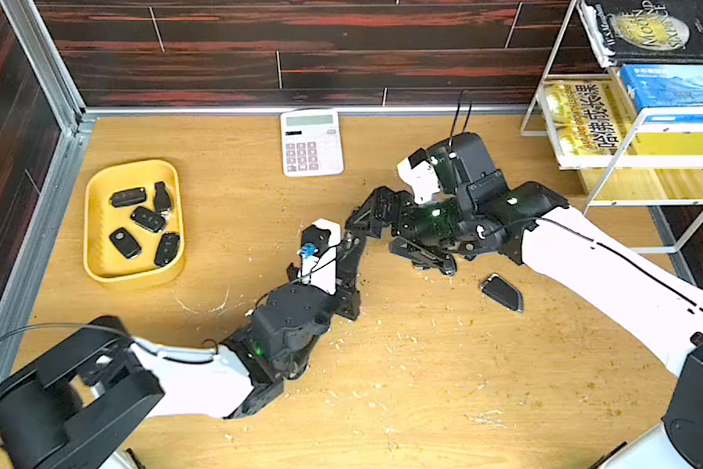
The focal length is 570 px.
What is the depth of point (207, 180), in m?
1.124
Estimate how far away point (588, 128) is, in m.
0.945
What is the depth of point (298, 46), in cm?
112.3
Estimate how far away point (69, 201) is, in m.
1.090
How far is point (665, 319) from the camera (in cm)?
47.0
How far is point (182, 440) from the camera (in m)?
0.829
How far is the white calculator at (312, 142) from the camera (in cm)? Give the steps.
Actual size ≈ 11.5 cm
Edge pixels: (283, 144), (340, 141)
Size in pixels = √((340 - 283)² + (144 - 141)²) = 57 px
Distance = focal length × actual size / size in pixels = 570 × 11.5 / 57 = 115.0 cm
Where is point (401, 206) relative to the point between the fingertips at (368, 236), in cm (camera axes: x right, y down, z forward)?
3.4, -5.0, -9.2
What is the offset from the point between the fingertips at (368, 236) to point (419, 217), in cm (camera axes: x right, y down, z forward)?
5.6, -3.6, -9.8
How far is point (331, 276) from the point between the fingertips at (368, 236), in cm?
11.9
